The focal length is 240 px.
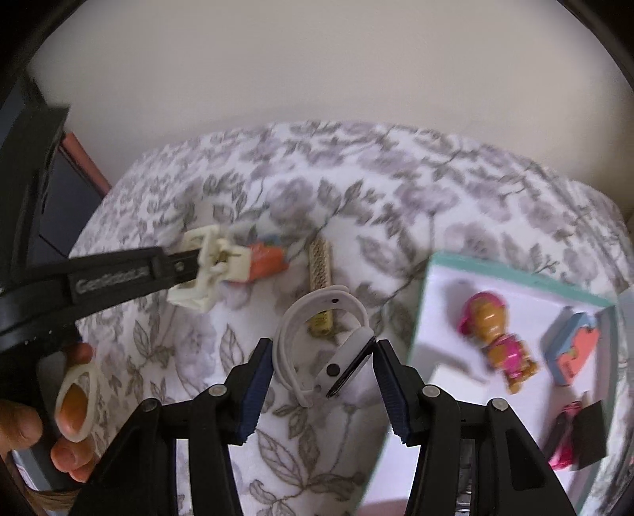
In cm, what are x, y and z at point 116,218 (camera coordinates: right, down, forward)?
(-47.5, -14.3, 40.4)

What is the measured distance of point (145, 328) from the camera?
23.8 cm

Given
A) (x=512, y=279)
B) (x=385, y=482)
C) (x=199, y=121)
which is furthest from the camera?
(x=199, y=121)

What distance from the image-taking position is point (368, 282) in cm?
20.8

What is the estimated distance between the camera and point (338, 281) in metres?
0.214

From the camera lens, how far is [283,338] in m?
0.120

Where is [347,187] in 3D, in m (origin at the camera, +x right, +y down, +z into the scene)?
(0.030, -0.106, 0.265)

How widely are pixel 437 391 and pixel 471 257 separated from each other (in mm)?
168

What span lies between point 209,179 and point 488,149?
0.437 m

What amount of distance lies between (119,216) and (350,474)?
0.616 metres

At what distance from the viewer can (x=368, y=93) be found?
29.1 cm

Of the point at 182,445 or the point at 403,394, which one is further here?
the point at 182,445

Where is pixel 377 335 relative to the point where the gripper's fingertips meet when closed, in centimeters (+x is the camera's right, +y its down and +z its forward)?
(4.3, 0.7, 5.6)

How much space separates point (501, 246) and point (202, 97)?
61.0cm

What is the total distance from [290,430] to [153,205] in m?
0.440

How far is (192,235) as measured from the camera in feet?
0.479

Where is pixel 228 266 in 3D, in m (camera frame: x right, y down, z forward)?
(-0.056, -0.008, 0.140)

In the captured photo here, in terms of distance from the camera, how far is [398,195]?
0.244 metres

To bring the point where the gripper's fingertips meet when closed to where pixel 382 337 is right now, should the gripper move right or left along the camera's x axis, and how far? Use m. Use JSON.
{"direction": "right", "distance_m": 0.047}

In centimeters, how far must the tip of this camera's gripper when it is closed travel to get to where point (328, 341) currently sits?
6.4

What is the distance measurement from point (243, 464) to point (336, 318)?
152 millimetres

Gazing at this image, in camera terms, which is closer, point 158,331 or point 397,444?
point 397,444

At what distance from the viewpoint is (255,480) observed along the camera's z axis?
0.146 meters

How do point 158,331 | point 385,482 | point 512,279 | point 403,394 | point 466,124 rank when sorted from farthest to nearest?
point 466,124 → point 158,331 → point 512,279 → point 385,482 → point 403,394

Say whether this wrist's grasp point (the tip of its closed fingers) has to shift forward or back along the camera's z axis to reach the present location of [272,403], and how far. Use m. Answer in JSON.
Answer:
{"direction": "forward", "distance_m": 0.047}

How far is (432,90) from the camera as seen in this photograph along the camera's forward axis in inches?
9.71

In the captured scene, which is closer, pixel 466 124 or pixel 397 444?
pixel 397 444
